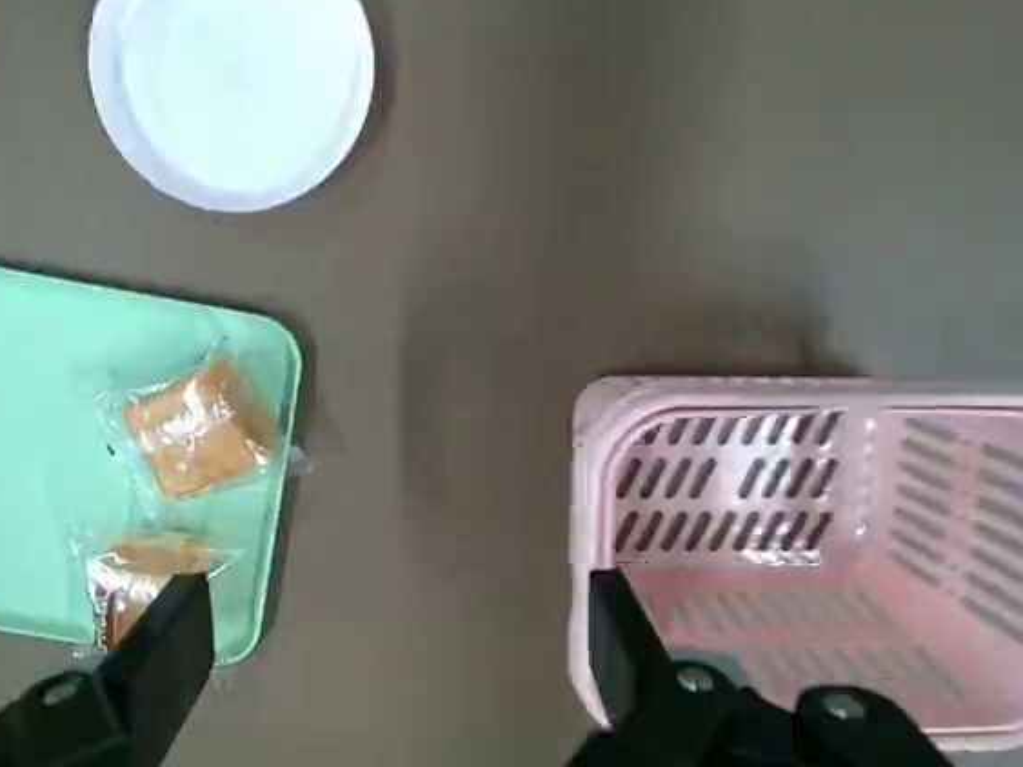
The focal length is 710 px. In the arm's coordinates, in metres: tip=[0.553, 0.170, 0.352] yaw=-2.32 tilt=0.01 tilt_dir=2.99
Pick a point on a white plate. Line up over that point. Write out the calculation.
White plate: pixel (229, 57)
Going straight down, the gripper lands at: (429, 349)
Offset right in the picture ≈ -0.131 m
Offset up in the picture ≈ 0.199 m
Picture right, in the arm's axes = (cos(yaw), sin(yaw)) = (cos(-2.32), sin(-2.32)) = (-0.681, -0.732)
Picture up, in the arm's axes = (-sin(yaw), cos(yaw)) = (0.732, -0.681)
Move = offset right × picture right + offset up × picture up = -0.131 × (-0.681, -0.732) + 0.199 × (0.732, -0.681) = (0.235, -0.040) m
Goal = tip + move = (0.553, 0.170) + (0.235, -0.040) = (0.788, 0.130) m
Length of the move = √(0.235² + (-0.040)²) = 0.238 m
Lined up before moving (within 0.02 m)? 0.238 ≥ 0.02, so no
